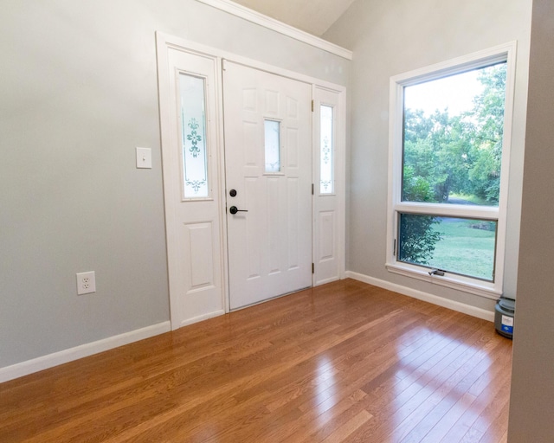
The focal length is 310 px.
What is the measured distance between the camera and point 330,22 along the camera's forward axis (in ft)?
11.3

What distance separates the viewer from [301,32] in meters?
2.88

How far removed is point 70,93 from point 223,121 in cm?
103

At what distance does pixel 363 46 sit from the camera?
322 cm

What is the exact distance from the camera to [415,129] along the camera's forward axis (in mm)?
2957

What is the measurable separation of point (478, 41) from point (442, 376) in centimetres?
243

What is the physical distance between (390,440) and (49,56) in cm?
267

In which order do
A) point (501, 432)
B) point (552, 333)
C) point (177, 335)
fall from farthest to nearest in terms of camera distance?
point (177, 335) > point (501, 432) > point (552, 333)

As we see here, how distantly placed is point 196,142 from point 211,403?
1779 millimetres

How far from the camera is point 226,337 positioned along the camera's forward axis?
2262 mm

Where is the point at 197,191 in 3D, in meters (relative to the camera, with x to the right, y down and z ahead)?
(-0.62, -0.24, 2.46)

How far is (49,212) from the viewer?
1863 millimetres

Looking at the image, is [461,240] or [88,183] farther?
[461,240]

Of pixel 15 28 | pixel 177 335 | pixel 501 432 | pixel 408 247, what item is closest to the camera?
pixel 501 432

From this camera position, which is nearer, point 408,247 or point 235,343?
point 235,343

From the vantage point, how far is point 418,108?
2.91m

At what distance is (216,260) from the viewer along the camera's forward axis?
8.48 ft

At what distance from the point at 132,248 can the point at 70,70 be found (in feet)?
3.81

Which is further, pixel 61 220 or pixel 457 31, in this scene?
pixel 457 31

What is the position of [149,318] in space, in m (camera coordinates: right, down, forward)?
(-0.93, 0.71, 2.28)

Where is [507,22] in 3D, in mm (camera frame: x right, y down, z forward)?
(1655, -1425, 2234)

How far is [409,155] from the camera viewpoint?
302 centimetres

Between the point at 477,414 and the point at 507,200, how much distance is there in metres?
1.55
